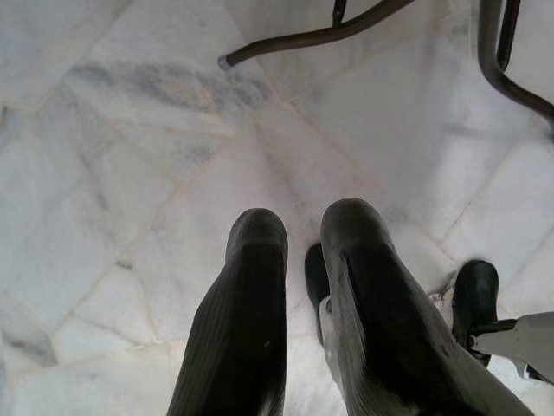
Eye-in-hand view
How far into the scene is the floor at (131, 130), counting from the camera? (Unit: mm)
Answer: 669 mm
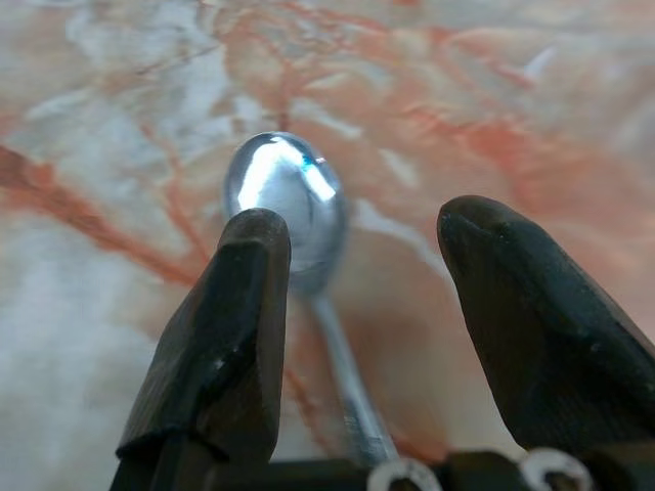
How far into the scene is the spot at (199, 59), counting from the camera? (Unit: mm)
Answer: 212 mm
